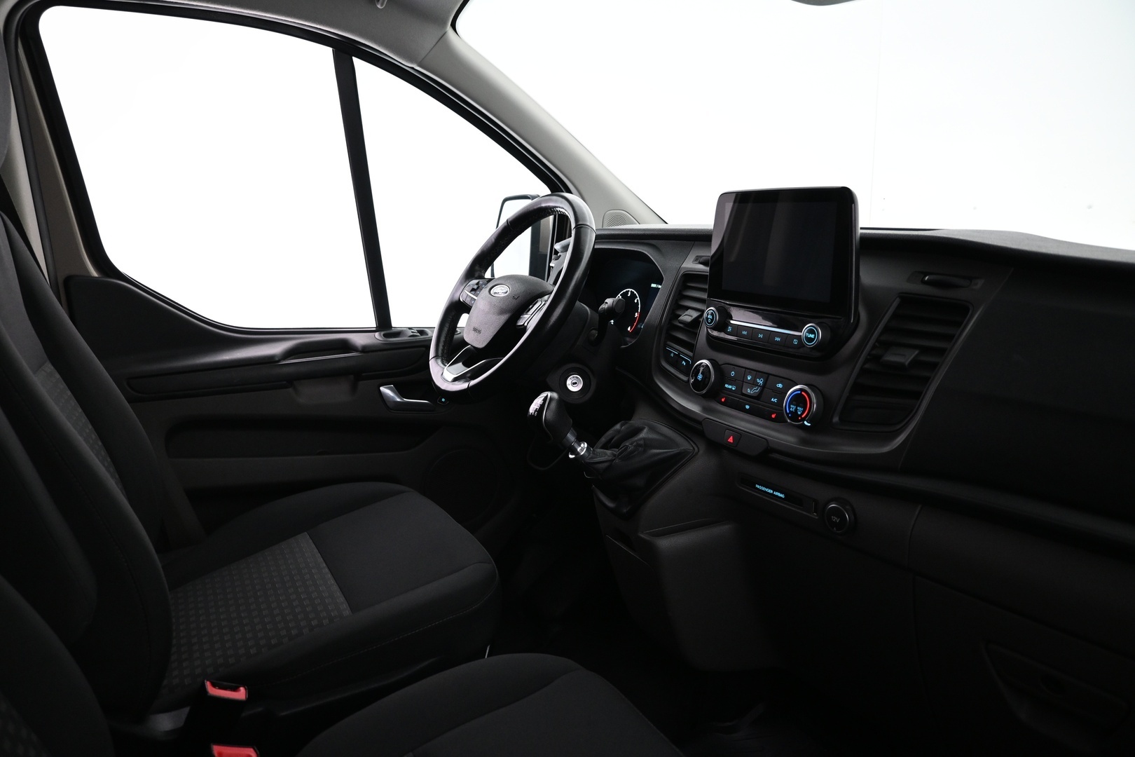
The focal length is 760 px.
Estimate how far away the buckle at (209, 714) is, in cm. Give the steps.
Edge pixels: (228, 683), (199, 747)
True size ≈ 7.6 cm
Size in the image = √((228 - 199)² + (747 - 683)²) = 70 px
Distance from the camera = focal length · true size / size in the image = 760 · 7.6 / 70 = 82.5 cm
